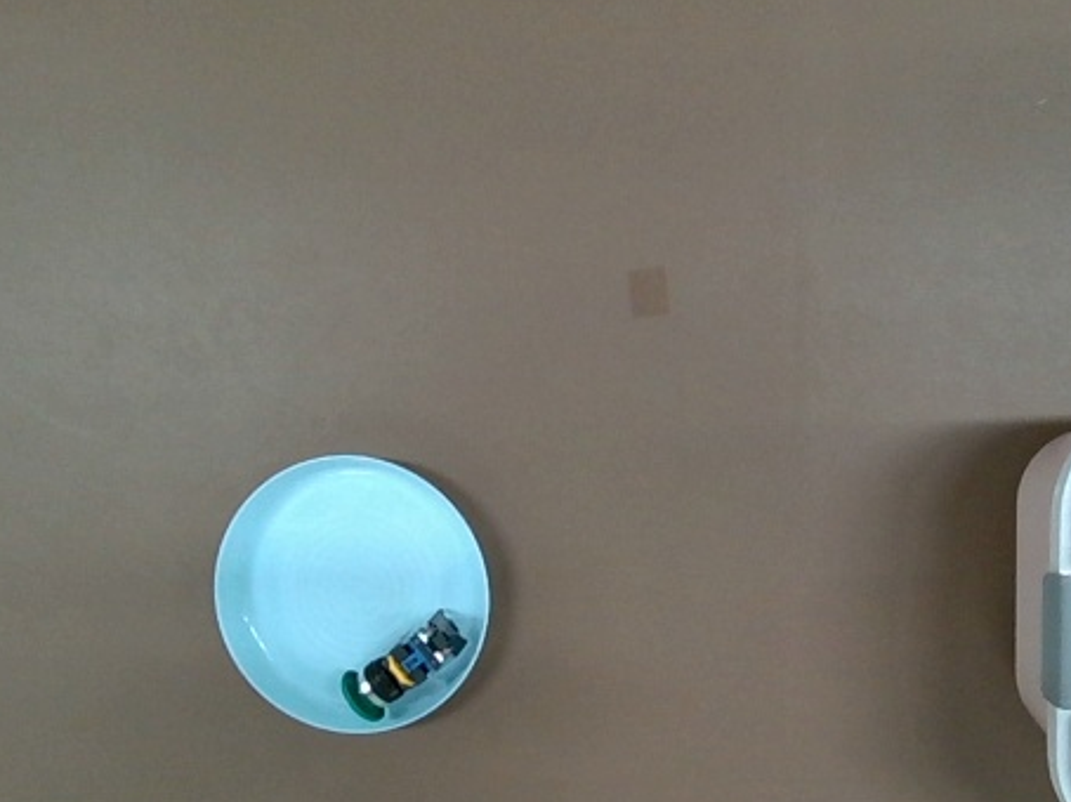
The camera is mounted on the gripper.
The estimated width of the light blue plate is 18.4 centimeters.
The camera is separated from the light blue plate by 61.1 centimeters.
